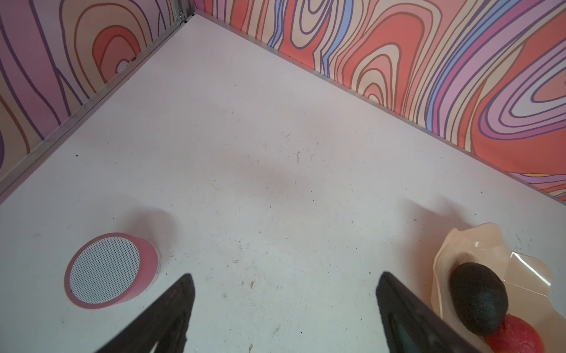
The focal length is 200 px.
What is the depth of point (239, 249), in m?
0.272
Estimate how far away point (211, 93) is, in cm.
35.7
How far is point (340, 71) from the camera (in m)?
0.463
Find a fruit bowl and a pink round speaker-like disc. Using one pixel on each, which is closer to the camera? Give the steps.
Fruit bowl: pixel (476, 244), depth ≈ 33.0 cm
Pink round speaker-like disc: pixel (113, 267), depth ≈ 18.6 cm
Comparison: 18.6 < 33.0
Answer: pink round speaker-like disc
